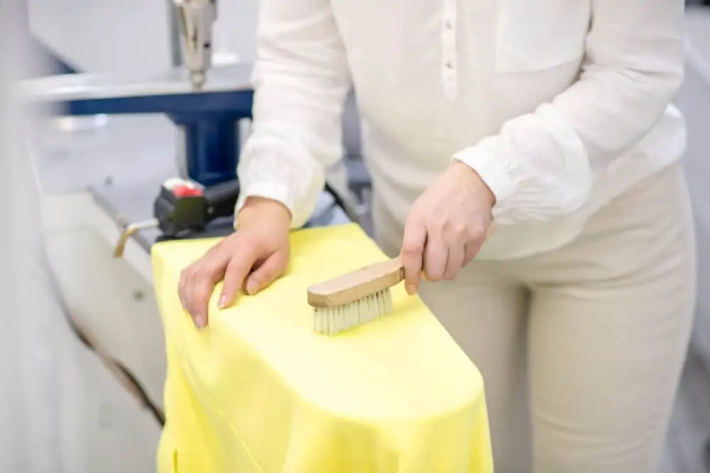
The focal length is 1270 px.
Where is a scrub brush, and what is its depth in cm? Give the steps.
Location: (354, 297)
Endpoints: (313, 319), (403, 270)
Apparent size = sqrt((403 - 313)**2 + (319 - 270)**2) = 102 px
Actual size ~ 9.5 cm
Depth = focal length * actual size / apparent size = 1270 * 9.5 / 102 = 118.3 cm
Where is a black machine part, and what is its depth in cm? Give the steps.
Location: (194, 208)
Endpoints: (156, 219), (238, 194)
Apparent size = sqrt((238 - 156)**2 + (219 - 194)**2) = 86 px
Actual size ~ 10.8 cm
Depth = focal length * actual size / apparent size = 1270 * 10.8 / 86 = 159.5 cm
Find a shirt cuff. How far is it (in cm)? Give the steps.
Location: (488, 171)
Endpoints: (467, 147), (511, 195)
Apparent size = sqrt((511 - 467)**2 + (195 - 147)**2) = 65 px
Actual size ~ 6.4 cm
Depth = focal length * actual size / apparent size = 1270 * 6.4 / 65 = 125.0 cm
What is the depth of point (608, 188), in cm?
137.4
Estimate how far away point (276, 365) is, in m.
1.13
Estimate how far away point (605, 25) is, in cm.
126.3
